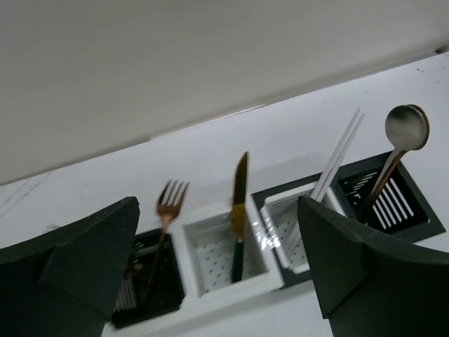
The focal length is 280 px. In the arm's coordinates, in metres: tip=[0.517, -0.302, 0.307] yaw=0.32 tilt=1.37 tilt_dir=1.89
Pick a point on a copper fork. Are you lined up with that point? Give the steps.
Copper fork: pixel (169, 206)
Going straight down, the gripper lands at: (224, 270)
Offset right in the picture ≈ -0.055 m
Offset up in the picture ≈ 0.046 m
Picture right, in the arm's axes = (cos(yaw), sin(yaw)) = (cos(0.32), sin(0.32)) = (0.949, 0.315)
Picture up, in the arm's axes = (-sin(yaw), cos(yaw)) = (-0.315, 0.949)
Move = offset right * picture right + offset up * picture up = -0.055 * (0.949, 0.315) + 0.046 * (-0.315, 0.949) = (-0.067, 0.026) m
Goal = tip + move = (0.517, -0.302) + (-0.067, 0.026) = (0.450, -0.276) m
Distance to move = sqrt((-0.067)^2 + 0.026^2) = 0.072 m
Lined up (within 0.02 m)? 0.072 >= 0.02, so no
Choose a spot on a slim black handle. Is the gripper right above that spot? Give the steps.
Slim black handle: pixel (237, 262)
Going straight down, the gripper lands at: (224, 270)
Offset right in the picture ≈ 0.016 m
Offset up in the picture ≈ 0.003 m
Picture right, in the arm's axes = (cos(yaw), sin(yaw)) = (cos(0.32), sin(0.32)) = (0.949, 0.315)
Picture up, in the arm's axes = (-sin(yaw), cos(yaw)) = (-0.315, 0.949)
Move = offset right * picture right + offset up * picture up = 0.016 * (0.949, 0.315) + 0.003 * (-0.315, 0.949) = (0.014, 0.008) m
Goal = tip + move = (0.517, -0.302) + (0.014, 0.008) = (0.531, -0.294) m
Distance to move = sqrt(0.014^2 + 0.008^2) = 0.016 m
Lined up (within 0.02 m)? 0.016 < 0.02, so yes
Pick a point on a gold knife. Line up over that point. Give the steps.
Gold knife: pixel (239, 213)
Going straight down, the gripper lands at: (224, 270)
Offset right in the picture ≈ 0.018 m
Offset up in the picture ≈ 0.045 m
Picture right, in the arm's axes = (cos(yaw), sin(yaw)) = (cos(0.32), sin(0.32)) = (0.949, 0.315)
Picture up, in the arm's axes = (-sin(yaw), cos(yaw)) = (-0.315, 0.949)
Move = offset right * picture right + offset up * picture up = 0.018 * (0.949, 0.315) + 0.045 * (-0.315, 0.949) = (0.003, 0.048) m
Goal = tip + move = (0.517, -0.302) + (0.003, 0.048) = (0.520, -0.254) m
Distance to move = sqrt(0.003^2 + 0.048^2) = 0.048 m
Lined up already (within 0.02 m)? 0.048 >= 0.02, so no
